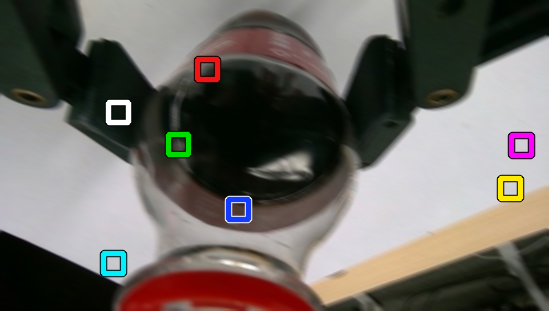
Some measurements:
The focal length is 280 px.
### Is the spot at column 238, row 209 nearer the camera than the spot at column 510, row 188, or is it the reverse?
It's the spot at column 238, row 209.

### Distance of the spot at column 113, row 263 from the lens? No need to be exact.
That's 0.38 meters.

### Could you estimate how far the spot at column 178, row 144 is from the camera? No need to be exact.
Roughly 0.07 meters.

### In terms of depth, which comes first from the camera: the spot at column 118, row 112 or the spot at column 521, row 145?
The spot at column 118, row 112 is nearer.

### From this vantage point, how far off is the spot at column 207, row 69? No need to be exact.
It's roughly 0.07 meters from the lens.

